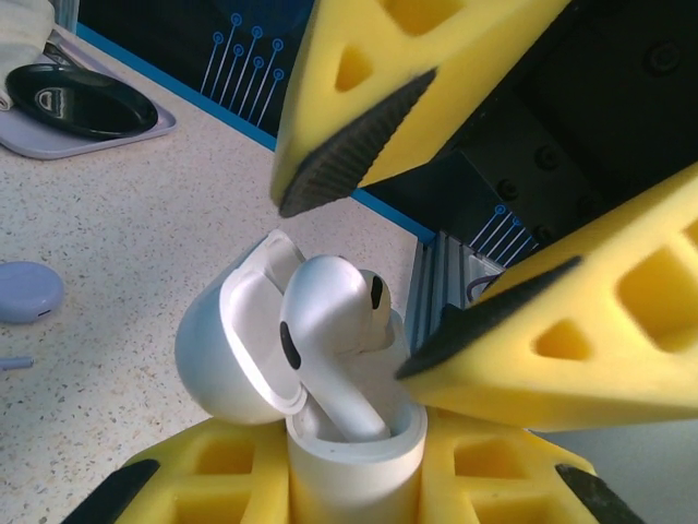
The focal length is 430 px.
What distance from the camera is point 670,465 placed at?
0.557 meters

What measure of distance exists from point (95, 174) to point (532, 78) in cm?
46.1

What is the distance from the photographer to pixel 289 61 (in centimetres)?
66.7

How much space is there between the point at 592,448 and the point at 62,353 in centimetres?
55.9

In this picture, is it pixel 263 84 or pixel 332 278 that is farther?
pixel 263 84

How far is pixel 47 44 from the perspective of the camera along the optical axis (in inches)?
22.21

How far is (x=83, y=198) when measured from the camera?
1.339ft

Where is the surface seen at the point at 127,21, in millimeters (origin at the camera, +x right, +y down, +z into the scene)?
(-365, -394, 690)

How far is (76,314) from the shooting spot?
318mm

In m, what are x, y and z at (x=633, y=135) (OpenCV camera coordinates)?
(0.062, -0.027, 0.092)

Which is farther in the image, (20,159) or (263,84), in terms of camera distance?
(263,84)

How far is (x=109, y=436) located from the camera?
26.9cm

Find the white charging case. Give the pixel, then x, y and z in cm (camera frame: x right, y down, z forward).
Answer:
(351,459), at (0.0, 2.6, 5.6)

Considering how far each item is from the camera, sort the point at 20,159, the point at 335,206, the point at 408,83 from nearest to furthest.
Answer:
the point at 408,83 < the point at 20,159 < the point at 335,206

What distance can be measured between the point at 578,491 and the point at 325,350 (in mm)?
39

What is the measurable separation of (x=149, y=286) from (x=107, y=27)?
0.578 meters

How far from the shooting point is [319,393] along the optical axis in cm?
6.3

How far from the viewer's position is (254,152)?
0.643 metres
